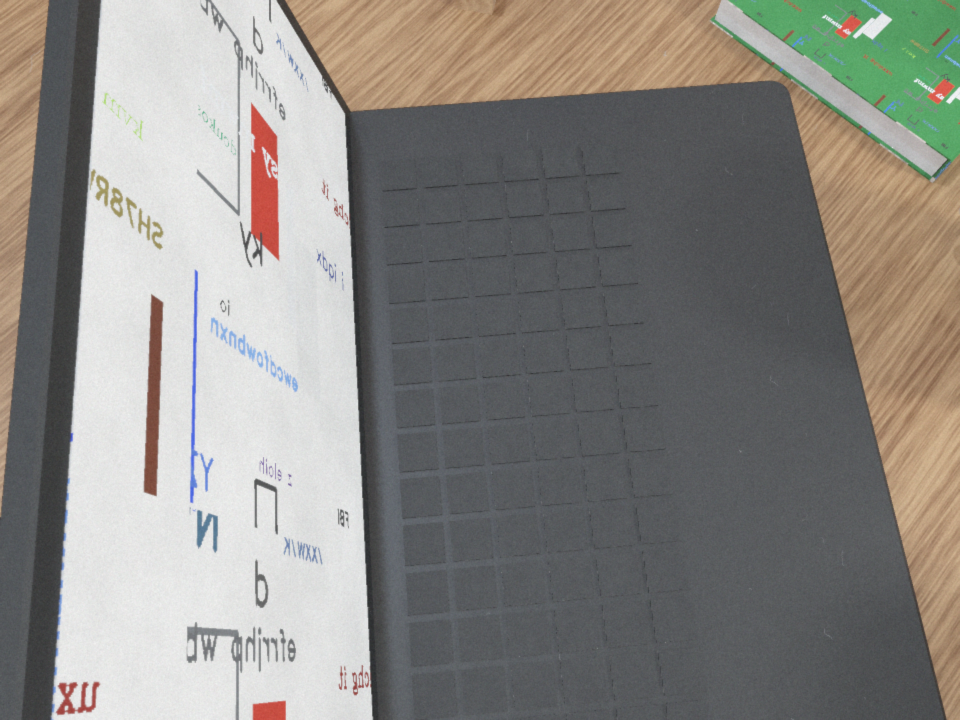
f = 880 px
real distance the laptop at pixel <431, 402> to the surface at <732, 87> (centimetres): 21.6
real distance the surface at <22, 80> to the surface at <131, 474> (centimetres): 33.5
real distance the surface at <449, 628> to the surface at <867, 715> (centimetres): 16.1
